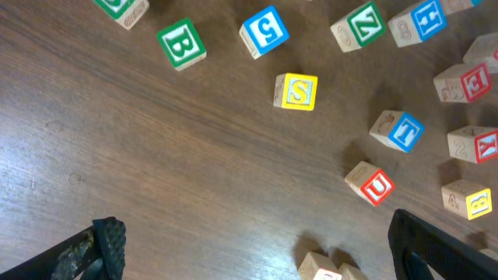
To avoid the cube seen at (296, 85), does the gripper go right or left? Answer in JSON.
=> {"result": "left"}
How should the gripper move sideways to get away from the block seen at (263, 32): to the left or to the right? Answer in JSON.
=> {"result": "left"}
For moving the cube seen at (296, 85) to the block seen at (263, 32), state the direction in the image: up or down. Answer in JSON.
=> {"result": "up"}
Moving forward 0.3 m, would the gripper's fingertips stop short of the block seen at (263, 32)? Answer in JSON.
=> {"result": false}
